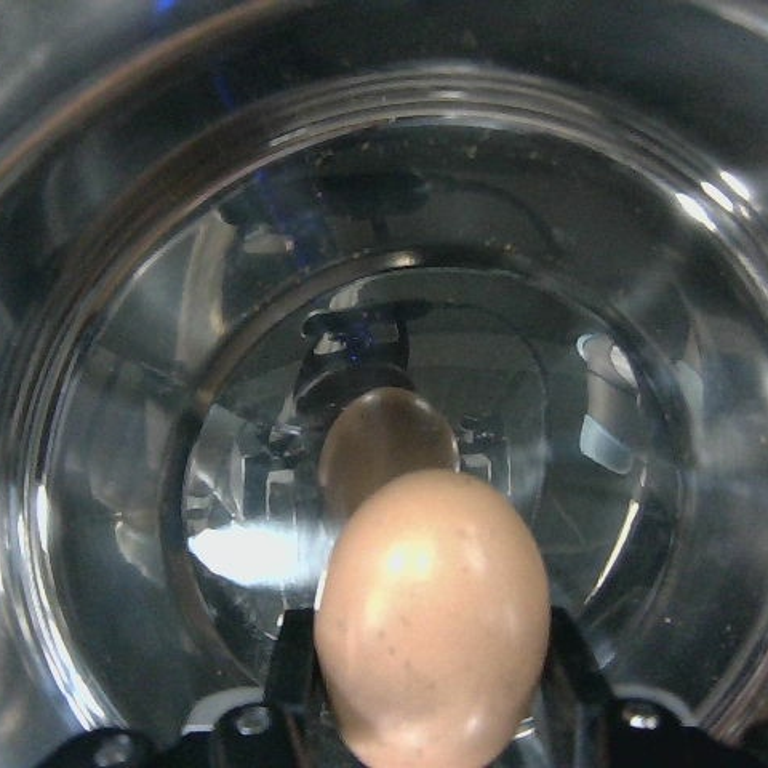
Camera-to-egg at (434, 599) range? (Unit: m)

0.126 m

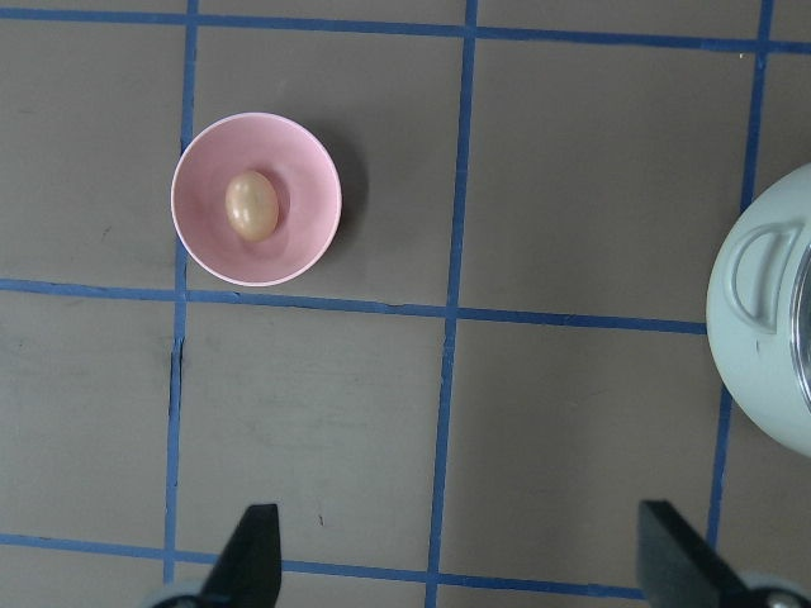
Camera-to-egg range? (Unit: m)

0.480 m

